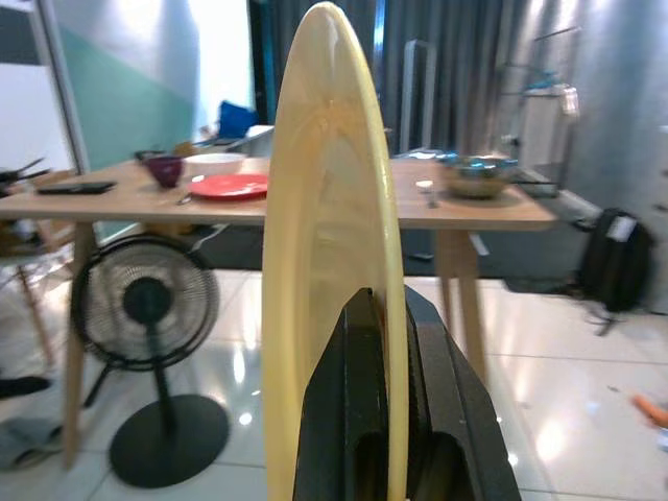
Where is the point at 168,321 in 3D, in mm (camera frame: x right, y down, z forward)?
(-394, 187, 1006)

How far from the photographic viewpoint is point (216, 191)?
2.925ft

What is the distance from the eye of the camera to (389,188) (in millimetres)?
72

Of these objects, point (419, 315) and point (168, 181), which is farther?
point (168, 181)

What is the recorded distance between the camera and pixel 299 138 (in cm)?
17.4

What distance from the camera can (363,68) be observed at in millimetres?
81

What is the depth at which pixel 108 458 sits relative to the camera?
106.9 centimetres

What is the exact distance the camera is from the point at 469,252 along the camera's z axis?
90.7cm

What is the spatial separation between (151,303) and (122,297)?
6.7 cm

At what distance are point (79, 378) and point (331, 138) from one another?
3.687 ft

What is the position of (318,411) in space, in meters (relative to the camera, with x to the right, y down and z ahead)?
(-0.002, 0.027, 0.067)

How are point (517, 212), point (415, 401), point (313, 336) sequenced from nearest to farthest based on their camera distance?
point (415, 401) < point (313, 336) < point (517, 212)

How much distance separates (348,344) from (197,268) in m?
1.007

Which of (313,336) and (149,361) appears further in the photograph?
(149,361)

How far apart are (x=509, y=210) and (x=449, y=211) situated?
121 mm

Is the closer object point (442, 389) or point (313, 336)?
point (442, 389)

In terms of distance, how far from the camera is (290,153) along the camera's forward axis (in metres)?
0.182

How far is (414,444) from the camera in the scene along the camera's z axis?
0.210 ft

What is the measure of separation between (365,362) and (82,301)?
1.048 meters

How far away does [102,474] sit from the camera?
3.378 ft

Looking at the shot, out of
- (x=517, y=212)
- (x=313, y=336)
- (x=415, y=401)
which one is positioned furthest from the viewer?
(x=517, y=212)

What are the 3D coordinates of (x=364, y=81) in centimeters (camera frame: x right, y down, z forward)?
(0.6, -3.0, 7.9)

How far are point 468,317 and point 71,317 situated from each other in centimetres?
88.3
